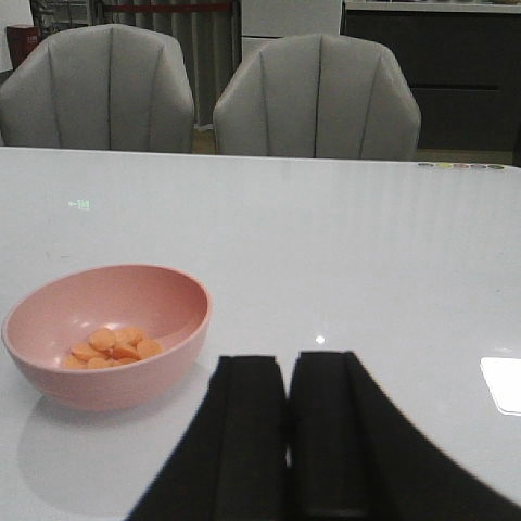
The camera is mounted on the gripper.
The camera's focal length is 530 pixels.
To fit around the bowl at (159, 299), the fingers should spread 12 centimeters.
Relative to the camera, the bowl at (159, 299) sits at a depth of 42 centimeters.
